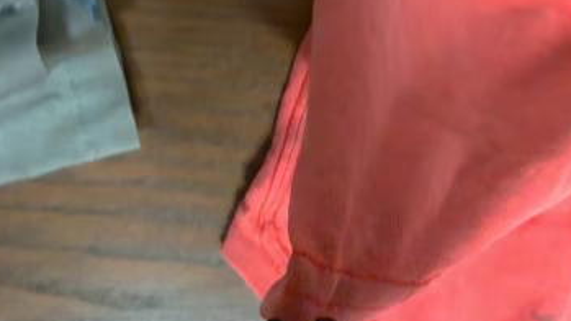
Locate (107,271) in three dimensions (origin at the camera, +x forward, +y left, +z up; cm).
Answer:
(21.0, 7.0, -4.3)

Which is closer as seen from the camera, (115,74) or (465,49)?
(115,74)

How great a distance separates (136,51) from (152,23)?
0.042 feet

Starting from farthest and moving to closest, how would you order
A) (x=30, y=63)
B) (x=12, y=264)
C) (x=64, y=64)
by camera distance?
(x=12, y=264) > (x=64, y=64) > (x=30, y=63)

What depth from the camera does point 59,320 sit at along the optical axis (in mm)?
208

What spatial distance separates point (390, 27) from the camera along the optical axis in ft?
0.65

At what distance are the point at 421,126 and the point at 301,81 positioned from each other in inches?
2.07

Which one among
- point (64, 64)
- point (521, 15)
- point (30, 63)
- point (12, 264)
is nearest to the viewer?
point (30, 63)

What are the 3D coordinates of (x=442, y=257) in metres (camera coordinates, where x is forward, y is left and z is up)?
(0.215, -0.064, -0.040)

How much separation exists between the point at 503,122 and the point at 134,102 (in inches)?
5.97

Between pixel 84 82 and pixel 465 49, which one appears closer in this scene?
pixel 84 82

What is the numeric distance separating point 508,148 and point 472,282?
0.191ft

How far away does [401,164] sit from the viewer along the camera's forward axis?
215mm

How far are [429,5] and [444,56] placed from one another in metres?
0.02

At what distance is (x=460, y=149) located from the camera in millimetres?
220

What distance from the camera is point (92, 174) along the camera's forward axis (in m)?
0.21

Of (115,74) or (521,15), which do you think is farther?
(521,15)

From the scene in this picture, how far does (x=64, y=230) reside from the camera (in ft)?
0.68

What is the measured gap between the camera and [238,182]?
0.709 feet

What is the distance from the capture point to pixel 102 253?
8.24 inches

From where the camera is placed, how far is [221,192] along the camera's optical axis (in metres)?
0.21

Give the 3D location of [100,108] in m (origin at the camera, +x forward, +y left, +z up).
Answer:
(0.190, 0.066, 0.018)

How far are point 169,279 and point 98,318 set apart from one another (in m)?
0.03
